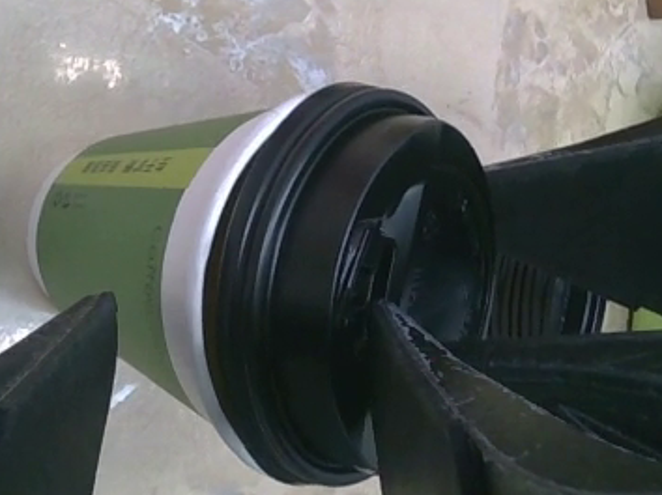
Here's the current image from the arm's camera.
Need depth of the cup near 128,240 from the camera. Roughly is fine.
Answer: around 16 centimetres
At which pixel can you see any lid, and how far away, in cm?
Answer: 326,277, 13 centimetres
